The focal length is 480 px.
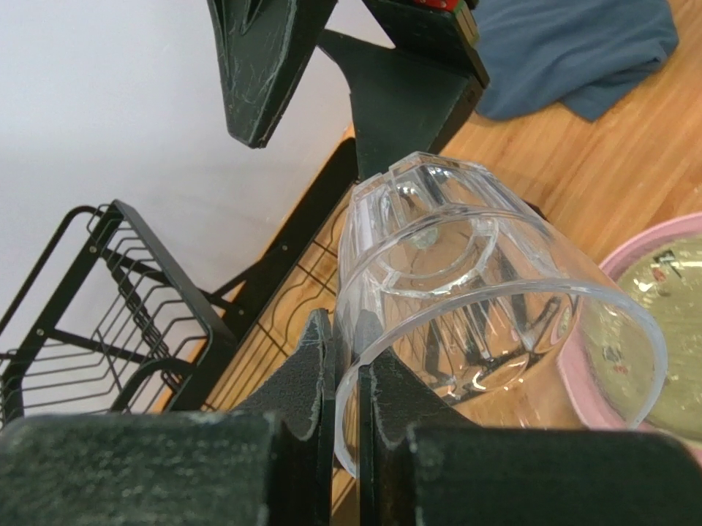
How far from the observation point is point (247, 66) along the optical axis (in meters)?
0.146

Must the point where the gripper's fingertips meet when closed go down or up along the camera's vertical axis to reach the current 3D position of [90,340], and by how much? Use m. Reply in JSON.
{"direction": "down", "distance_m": 0.061}

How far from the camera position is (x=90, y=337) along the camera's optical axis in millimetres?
499

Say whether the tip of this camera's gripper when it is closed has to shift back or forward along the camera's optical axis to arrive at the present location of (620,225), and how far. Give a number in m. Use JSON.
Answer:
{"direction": "forward", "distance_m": 0.250}

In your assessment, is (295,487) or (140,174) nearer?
(295,487)

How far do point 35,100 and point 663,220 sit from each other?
1.955ft

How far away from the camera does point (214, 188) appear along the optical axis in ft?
2.038

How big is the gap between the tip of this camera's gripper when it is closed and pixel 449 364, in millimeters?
41

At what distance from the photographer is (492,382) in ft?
0.541

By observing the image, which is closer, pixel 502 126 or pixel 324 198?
pixel 502 126

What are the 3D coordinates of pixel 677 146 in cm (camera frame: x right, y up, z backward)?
(27.5, 9.8, -39.6)

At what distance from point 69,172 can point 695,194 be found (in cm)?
60.4

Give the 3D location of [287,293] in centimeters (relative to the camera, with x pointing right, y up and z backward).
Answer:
(-8.1, -3.8, -59.9)

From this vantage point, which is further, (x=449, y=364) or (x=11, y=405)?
(x=11, y=405)

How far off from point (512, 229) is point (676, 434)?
260 mm

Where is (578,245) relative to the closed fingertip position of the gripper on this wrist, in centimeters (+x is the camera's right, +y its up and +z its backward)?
(20.0, 3.6, -26.6)

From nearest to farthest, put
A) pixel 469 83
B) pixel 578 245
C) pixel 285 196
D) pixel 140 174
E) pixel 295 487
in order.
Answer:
1. pixel 295 487
2. pixel 469 83
3. pixel 578 245
4. pixel 140 174
5. pixel 285 196

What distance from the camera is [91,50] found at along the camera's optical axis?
1.597 ft

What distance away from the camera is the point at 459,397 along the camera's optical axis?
0.164 m

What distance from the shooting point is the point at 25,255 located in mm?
531

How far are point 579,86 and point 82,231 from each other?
19.46 inches

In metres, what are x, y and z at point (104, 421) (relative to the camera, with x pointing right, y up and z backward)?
(-0.018, -0.011, -0.034)

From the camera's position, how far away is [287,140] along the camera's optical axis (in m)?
0.651

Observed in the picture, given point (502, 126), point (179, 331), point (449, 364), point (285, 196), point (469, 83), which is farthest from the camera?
point (285, 196)

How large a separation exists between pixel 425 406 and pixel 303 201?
0.509 metres

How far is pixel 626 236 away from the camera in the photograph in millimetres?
392

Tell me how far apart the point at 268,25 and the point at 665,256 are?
337 millimetres
